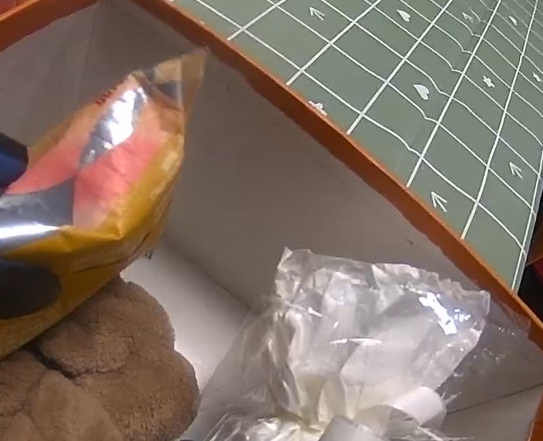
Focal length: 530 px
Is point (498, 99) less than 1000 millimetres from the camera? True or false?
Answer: true
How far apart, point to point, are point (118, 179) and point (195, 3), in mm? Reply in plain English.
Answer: The distance is about 260 millimetres.
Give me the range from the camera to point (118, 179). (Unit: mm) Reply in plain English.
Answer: About 126 millimetres from the camera.
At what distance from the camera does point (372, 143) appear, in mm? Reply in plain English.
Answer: Its depth is about 339 millimetres.
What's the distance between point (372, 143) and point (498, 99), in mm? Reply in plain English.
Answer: My estimate is 186 millimetres.
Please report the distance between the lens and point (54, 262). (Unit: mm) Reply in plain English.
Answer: It's about 116 millimetres away.
